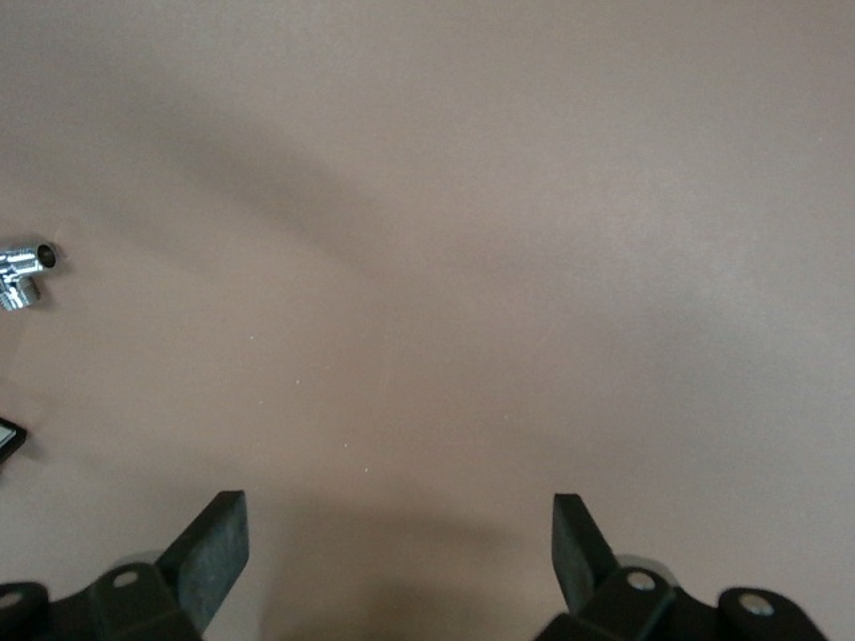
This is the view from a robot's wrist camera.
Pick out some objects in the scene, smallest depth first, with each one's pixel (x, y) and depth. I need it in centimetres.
chrome metal pipe fitting: [18, 266], 30.2 cm
black rectangular object: [12, 436], 35.5 cm

